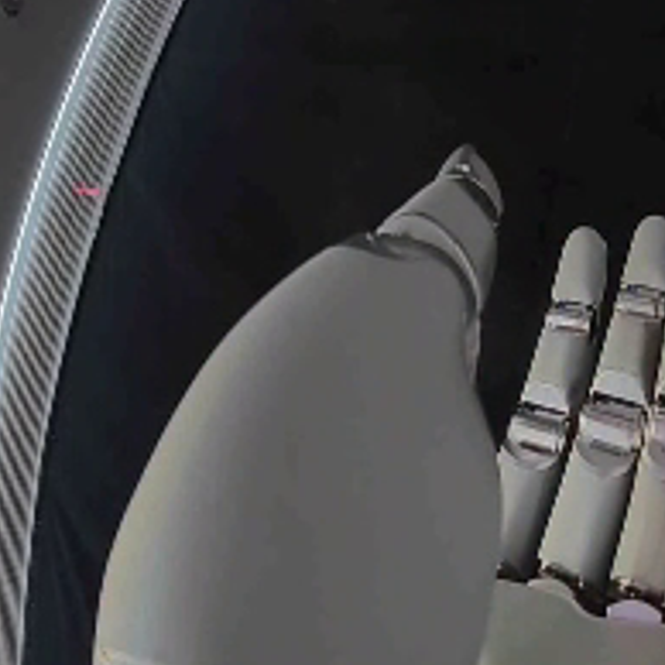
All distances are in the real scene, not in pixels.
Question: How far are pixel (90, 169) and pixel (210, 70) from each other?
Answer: 40.5 cm

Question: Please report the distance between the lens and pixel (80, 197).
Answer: 118.3 cm

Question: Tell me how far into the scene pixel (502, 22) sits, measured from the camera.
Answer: 66.0 cm

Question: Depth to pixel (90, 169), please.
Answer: 119.8 cm

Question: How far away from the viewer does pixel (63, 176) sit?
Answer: 115.7 cm

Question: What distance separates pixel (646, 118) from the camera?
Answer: 49.3 cm

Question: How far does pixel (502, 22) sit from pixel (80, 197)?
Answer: 109.8 cm

